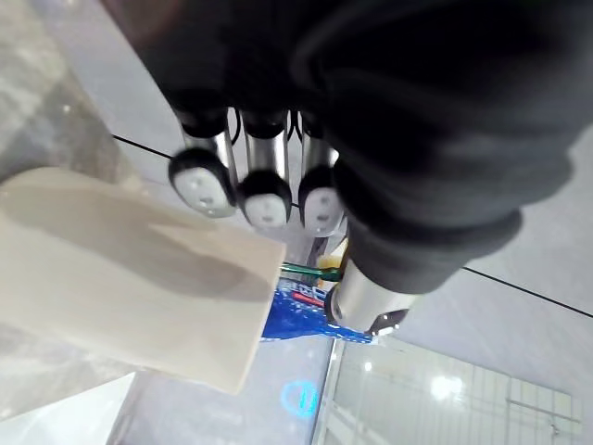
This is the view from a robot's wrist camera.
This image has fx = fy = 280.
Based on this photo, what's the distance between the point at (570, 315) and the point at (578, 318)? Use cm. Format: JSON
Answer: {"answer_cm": 2.3}
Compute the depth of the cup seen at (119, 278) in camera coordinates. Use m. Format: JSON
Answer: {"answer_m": 0.107}
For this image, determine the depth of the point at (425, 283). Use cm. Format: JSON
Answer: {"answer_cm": 8.3}
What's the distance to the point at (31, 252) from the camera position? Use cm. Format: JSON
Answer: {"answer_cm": 10.3}
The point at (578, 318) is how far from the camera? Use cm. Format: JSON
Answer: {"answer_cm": 60.8}
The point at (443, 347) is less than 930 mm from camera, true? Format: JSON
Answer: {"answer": true}
